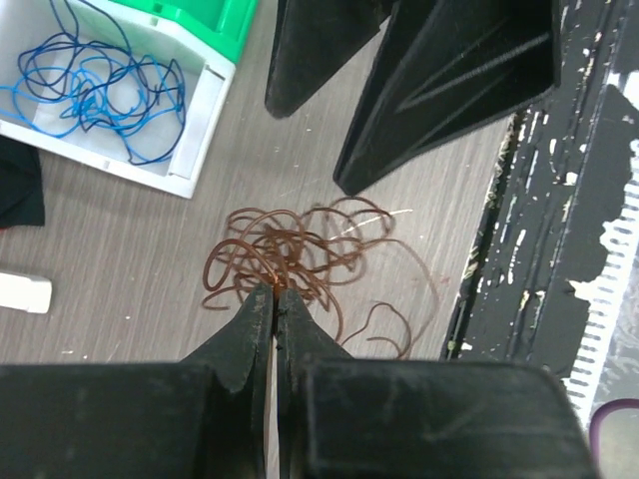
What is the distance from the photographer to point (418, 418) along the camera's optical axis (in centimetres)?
3.3

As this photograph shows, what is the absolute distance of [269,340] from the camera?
3.79 inches

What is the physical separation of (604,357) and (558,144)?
197 millimetres

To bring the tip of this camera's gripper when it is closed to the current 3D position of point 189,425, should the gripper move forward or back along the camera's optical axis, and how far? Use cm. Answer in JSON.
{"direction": "back", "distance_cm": 11.5}

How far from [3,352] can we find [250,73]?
35.1 cm

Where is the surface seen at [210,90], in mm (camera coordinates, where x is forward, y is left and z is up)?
(349, 91, 123)

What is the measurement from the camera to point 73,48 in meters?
0.362

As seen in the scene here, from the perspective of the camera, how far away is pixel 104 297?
1.262ft

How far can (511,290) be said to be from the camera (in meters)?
0.408

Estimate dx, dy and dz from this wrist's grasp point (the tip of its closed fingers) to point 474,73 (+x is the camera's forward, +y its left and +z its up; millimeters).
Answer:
(-6, -66, 72)

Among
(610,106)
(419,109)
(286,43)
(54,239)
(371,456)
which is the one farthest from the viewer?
(610,106)

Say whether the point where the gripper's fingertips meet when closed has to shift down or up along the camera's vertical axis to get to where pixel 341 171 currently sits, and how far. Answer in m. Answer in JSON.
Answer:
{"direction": "up", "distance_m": 0.043}

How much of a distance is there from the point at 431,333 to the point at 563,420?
0.387m

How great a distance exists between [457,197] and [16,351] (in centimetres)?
43.6

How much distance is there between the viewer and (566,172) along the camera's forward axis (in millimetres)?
409

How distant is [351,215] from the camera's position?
15.66 inches

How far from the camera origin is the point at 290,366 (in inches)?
3.05

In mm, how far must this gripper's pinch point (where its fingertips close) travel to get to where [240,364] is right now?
71

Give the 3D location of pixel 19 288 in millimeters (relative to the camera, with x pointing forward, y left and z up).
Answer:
(358, 267, -44)

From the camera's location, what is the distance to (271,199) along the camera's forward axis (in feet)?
1.289

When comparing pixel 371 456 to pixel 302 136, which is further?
pixel 302 136

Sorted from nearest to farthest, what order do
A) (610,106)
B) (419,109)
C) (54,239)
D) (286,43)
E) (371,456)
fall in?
(371,456), (419,109), (286,43), (54,239), (610,106)

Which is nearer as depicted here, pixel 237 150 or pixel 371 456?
pixel 371 456

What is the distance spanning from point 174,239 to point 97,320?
0.349ft

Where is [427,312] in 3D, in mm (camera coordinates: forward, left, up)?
(404, -98, -67)

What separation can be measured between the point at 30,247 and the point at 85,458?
433 mm
